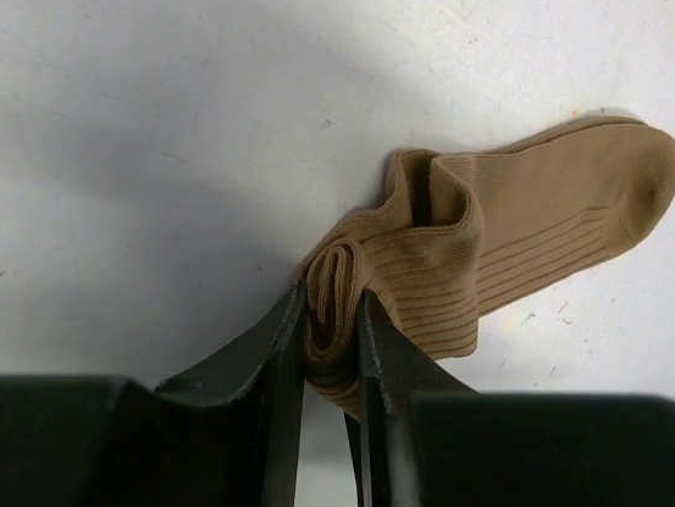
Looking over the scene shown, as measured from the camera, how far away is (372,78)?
0.468ft

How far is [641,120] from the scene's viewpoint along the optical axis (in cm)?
23.6

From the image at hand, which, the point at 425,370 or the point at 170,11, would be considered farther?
the point at 170,11

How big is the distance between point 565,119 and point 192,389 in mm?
194

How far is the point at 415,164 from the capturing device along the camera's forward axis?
0.161m

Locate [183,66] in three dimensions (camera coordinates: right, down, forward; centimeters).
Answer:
(-3.7, -4.5, 11.4)

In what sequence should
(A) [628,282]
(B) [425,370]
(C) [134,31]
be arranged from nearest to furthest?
1. (B) [425,370]
2. (C) [134,31]
3. (A) [628,282]

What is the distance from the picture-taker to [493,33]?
16.1 cm

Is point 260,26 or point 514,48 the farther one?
point 514,48

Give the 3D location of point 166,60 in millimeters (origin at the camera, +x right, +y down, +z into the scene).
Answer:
(-40, -45, 111)

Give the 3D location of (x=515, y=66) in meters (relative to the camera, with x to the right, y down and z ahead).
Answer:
(0.066, -0.069, 0.173)

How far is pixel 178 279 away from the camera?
5.35 inches

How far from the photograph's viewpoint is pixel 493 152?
0.606ft

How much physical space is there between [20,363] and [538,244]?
0.200 metres

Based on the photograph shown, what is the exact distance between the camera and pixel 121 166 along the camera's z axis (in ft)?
0.380

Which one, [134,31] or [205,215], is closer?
[134,31]

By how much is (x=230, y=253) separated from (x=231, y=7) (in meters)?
0.065

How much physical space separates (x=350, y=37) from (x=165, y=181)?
65 millimetres

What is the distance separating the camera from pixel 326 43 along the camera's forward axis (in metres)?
0.130

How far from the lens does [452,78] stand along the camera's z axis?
0.159m

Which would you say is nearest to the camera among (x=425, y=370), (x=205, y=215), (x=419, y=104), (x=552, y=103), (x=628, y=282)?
(x=425, y=370)

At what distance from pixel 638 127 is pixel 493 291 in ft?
0.332
